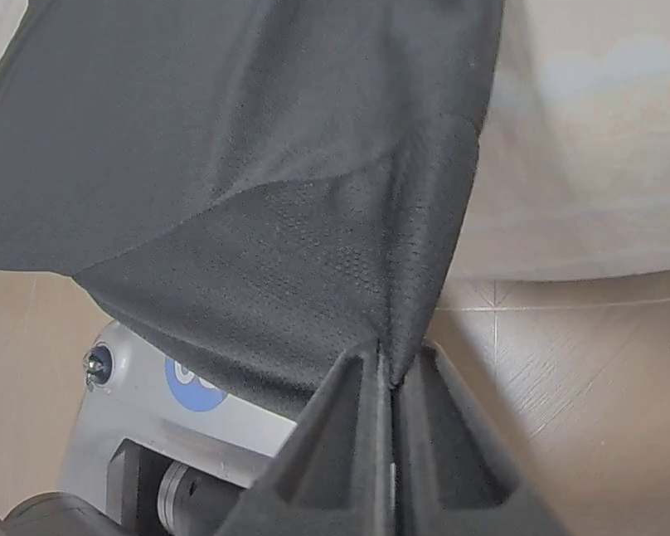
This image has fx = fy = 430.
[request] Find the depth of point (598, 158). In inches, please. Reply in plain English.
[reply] That's 5.9 inches.
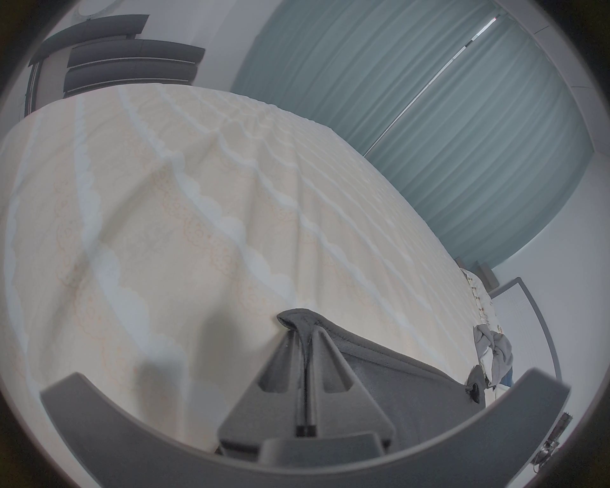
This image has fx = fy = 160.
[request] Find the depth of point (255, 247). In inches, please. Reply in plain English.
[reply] That's 4.6 inches.
